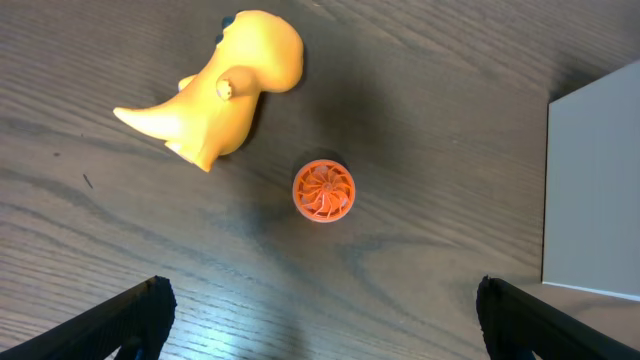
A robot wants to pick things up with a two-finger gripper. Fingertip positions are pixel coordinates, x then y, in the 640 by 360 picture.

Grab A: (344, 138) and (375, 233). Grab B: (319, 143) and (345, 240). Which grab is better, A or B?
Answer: B

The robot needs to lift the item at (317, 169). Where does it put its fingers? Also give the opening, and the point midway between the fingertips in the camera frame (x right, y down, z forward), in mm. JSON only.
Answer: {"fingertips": [[293, 162], [350, 224]], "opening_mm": 73, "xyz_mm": [-1, 11, 281]}

